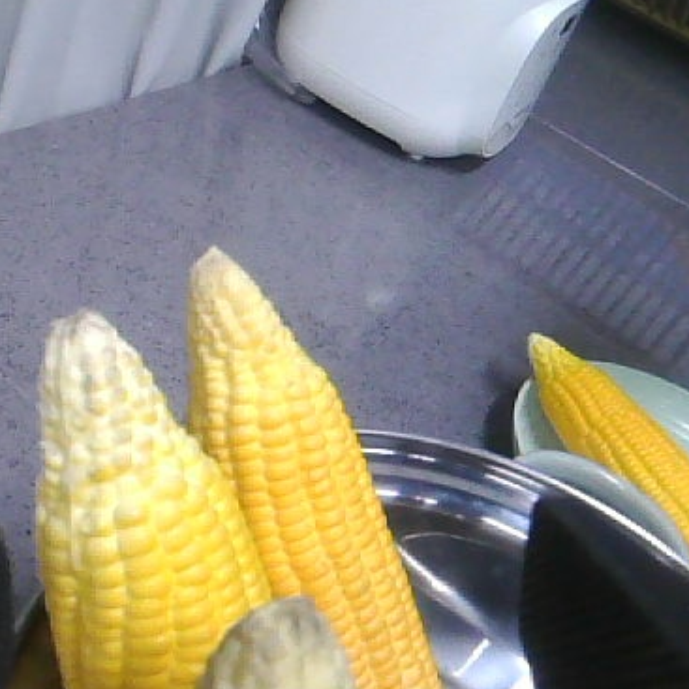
How far is the corn at 149,564 from the end effector fingertips, in mm?

The corn at 149,564 lies roughly 54mm from the fingertips.

